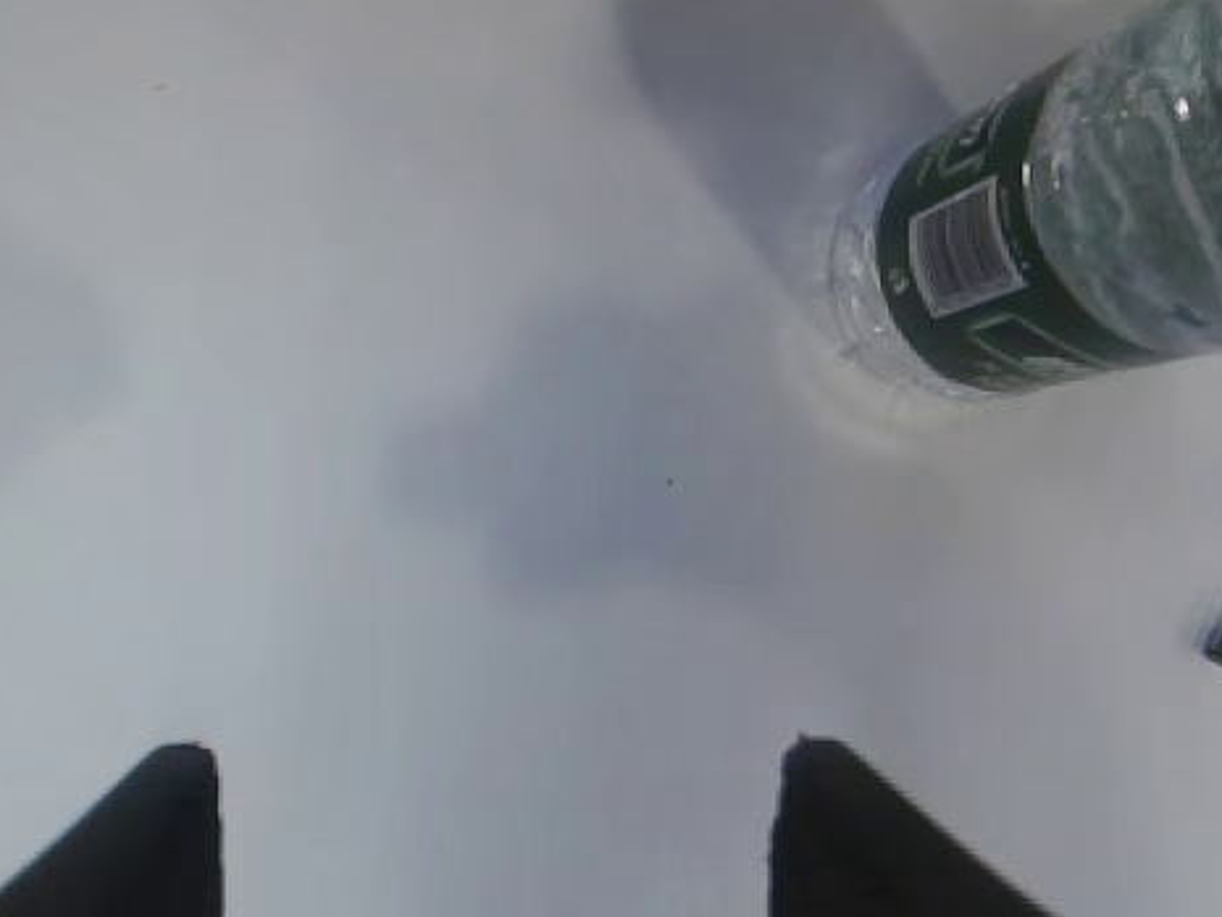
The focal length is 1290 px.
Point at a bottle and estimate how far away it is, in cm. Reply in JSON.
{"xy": [1115, 216], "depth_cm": 20.1}
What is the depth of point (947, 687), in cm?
29.7
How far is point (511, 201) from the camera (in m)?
0.280
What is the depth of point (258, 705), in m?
0.265
